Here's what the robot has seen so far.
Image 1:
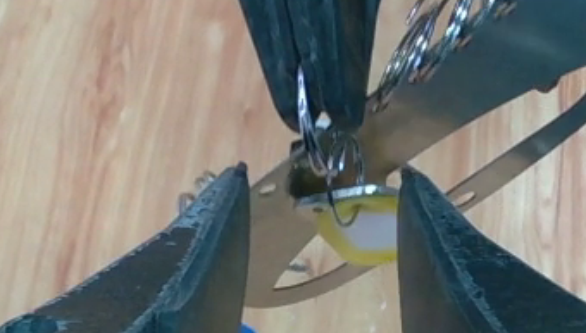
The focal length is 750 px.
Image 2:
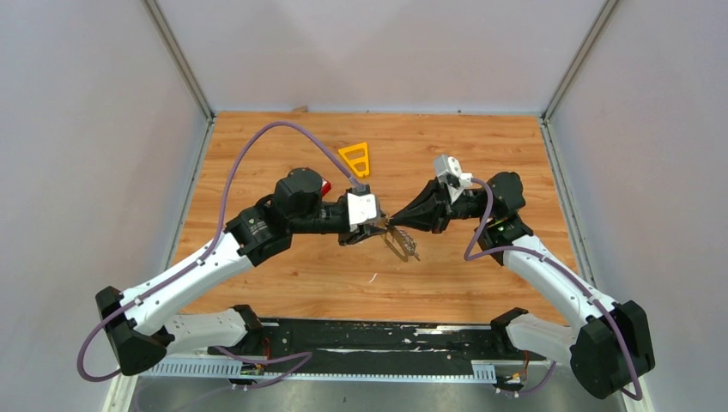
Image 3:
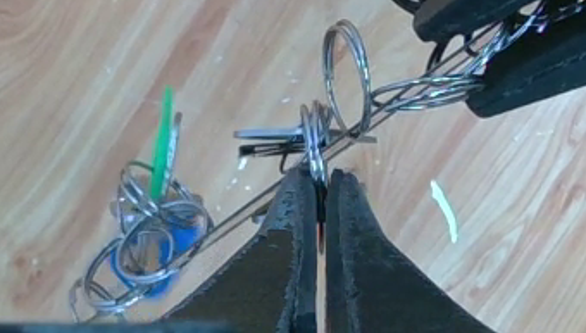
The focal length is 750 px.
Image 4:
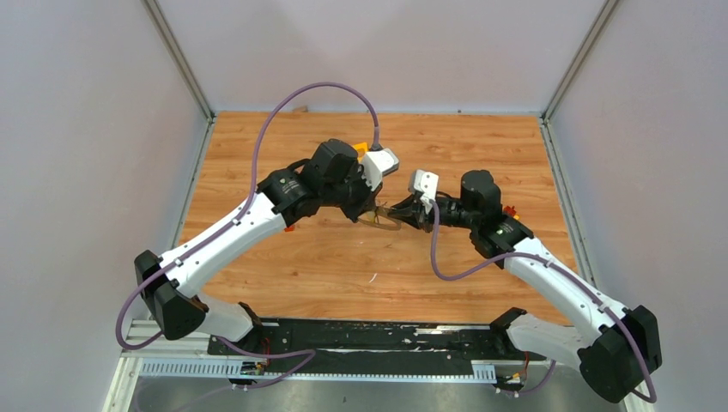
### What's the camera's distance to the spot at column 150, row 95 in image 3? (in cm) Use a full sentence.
The distance from the camera to the spot at column 150, row 95 in image 3 is 38.6 cm.

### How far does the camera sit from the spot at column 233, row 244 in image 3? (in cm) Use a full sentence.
Seen from the camera, the spot at column 233, row 244 in image 3 lies at a depth of 39.2 cm.

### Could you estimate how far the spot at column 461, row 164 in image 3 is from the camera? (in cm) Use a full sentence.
The depth of the spot at column 461, row 164 in image 3 is 38.5 cm.

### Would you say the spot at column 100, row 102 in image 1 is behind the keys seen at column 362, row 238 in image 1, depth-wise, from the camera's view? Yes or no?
yes

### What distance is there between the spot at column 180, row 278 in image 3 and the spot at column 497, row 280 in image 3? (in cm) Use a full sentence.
From the spot at column 180, row 278 in image 3 to the spot at column 497, row 280 in image 3 it is 16.4 cm.

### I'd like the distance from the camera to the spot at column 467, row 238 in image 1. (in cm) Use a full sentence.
The range from the camera to the spot at column 467, row 238 in image 1 is 10.8 cm.

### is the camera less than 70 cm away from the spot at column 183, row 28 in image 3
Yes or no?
yes

